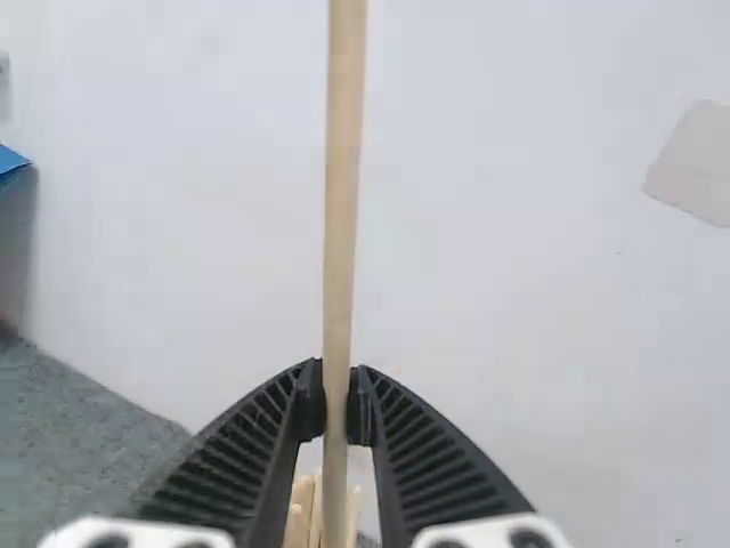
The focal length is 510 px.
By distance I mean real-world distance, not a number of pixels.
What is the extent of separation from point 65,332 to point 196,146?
0.255 meters

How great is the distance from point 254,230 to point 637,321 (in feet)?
0.892

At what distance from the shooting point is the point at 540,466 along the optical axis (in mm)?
366

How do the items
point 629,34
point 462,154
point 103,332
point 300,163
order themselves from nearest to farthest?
point 629,34 < point 462,154 < point 300,163 < point 103,332

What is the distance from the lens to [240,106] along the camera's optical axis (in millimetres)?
370

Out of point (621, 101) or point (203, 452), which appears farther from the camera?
point (621, 101)

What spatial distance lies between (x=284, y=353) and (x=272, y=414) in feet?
1.032

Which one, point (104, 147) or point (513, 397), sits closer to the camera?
point (513, 397)

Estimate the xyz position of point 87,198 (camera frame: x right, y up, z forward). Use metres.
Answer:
(-0.251, 0.066, 0.448)

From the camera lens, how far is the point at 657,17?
27.4 centimetres

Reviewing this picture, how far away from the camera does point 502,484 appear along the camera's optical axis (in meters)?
0.086

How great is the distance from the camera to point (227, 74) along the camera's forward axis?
0.369 m

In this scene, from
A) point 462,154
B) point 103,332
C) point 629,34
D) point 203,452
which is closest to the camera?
point 203,452

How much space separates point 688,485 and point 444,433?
32.1cm

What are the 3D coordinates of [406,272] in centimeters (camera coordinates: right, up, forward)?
(2.1, 0.2, 36.0)

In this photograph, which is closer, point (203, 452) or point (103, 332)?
point (203, 452)

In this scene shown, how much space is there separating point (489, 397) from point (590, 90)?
209 millimetres

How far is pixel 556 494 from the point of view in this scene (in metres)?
0.369

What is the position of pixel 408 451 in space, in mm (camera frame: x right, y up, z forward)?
(6, -33, 96)

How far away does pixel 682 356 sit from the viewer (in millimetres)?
315

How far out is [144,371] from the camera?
47.9 centimetres

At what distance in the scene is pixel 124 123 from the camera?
413 millimetres

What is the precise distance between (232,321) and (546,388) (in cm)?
25.0
